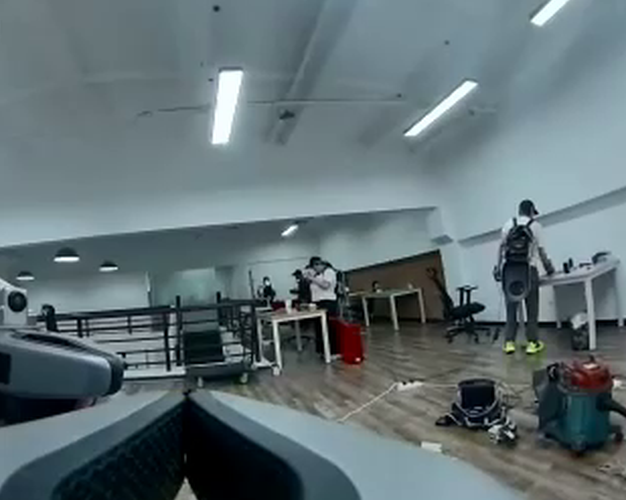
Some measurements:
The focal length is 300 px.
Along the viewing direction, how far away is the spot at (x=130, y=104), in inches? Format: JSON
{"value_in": 125.2}
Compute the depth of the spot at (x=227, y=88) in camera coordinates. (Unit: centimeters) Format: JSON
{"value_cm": 238.0}
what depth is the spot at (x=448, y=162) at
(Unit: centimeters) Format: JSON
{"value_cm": 543.5}
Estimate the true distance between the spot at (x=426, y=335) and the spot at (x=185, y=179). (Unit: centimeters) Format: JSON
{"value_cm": 464.9}
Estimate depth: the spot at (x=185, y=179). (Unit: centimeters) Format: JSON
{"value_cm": 423.2}
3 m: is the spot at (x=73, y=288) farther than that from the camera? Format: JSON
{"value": true}
